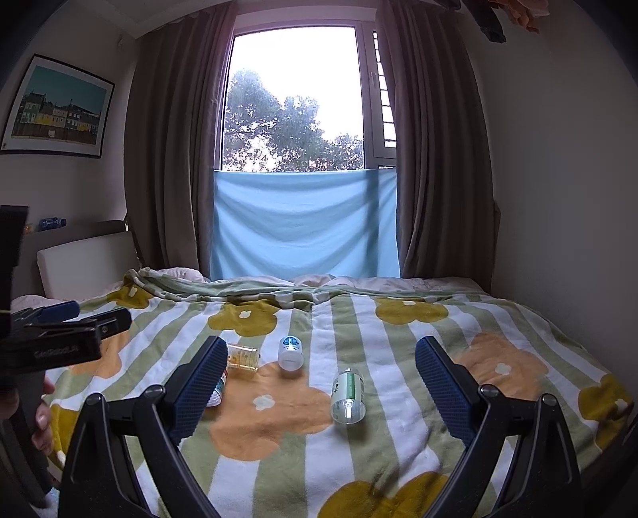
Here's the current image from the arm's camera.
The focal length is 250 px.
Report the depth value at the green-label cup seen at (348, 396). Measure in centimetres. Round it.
37 centimetres
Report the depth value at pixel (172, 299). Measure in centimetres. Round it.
84 centimetres
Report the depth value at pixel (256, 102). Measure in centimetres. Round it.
116 centimetres
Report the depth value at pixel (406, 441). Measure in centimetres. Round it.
31 centimetres
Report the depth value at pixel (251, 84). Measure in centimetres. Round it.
112 centimetres
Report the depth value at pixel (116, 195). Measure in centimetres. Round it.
104 centimetres
